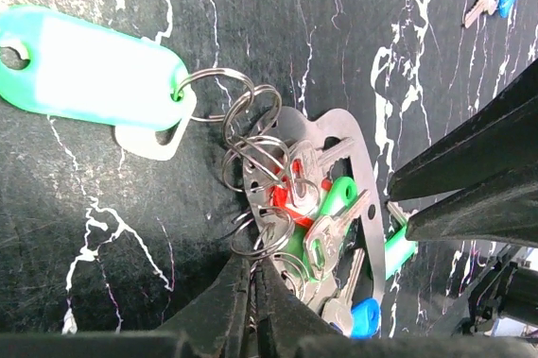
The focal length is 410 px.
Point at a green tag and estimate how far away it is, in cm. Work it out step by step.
Pixel: (99, 76)
Edge pixels: (71, 117), (101, 27)
Size in the image = sqrt((101 - 71)**2 + (117 - 27)**2) = 95 px
Physical size ~ 2.2 cm
Distance from the camera = focal length * physical size / size in the image = 410 * 2.2 / 95 = 9.5 cm
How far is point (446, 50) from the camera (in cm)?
24.1
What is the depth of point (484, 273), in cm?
43.5
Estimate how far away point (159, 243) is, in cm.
12.4
